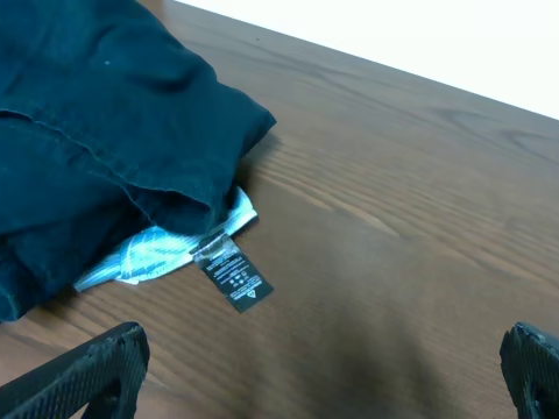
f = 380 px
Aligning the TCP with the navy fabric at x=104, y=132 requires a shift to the left.
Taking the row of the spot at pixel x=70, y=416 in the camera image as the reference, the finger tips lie above it.
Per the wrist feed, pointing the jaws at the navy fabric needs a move up.
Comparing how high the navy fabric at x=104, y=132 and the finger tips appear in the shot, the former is higher.
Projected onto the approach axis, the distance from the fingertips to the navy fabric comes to 149 mm.
